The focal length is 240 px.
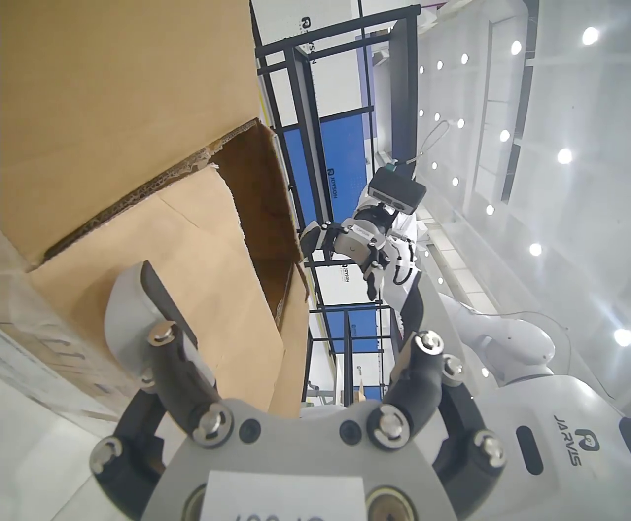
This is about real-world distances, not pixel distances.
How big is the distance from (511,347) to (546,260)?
4.641 m

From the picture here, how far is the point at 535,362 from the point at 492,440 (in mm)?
587

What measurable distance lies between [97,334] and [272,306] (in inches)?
10.55

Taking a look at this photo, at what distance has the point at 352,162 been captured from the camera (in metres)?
2.884

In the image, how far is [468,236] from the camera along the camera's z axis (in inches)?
188.33

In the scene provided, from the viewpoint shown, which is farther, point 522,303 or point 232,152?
point 522,303

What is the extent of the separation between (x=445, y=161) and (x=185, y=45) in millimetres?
6162

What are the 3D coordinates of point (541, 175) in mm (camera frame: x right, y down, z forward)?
(3620, -1343, 3314)

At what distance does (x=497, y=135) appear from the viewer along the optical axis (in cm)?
377.1

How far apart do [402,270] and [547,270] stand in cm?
493.9

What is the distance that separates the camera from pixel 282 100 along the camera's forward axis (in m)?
2.597

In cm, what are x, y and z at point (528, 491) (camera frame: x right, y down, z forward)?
(32.3, 32.2, 28.6)

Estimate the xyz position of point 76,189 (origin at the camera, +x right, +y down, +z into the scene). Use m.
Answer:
(-0.083, -0.028, 0.082)

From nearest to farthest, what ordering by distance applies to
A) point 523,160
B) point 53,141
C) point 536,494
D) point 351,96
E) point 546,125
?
point 53,141 → point 536,494 → point 351,96 → point 546,125 → point 523,160

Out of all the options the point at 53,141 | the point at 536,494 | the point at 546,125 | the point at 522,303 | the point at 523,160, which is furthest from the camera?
the point at 522,303

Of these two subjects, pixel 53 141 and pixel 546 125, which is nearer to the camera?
pixel 53 141

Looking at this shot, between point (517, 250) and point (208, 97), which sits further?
point (517, 250)

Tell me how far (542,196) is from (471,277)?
6.313ft

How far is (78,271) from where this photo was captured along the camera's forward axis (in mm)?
84

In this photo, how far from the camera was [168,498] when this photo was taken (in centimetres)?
4.9

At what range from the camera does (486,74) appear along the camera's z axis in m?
3.578

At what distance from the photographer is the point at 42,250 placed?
7.3 centimetres

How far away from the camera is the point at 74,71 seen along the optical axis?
2.96 inches
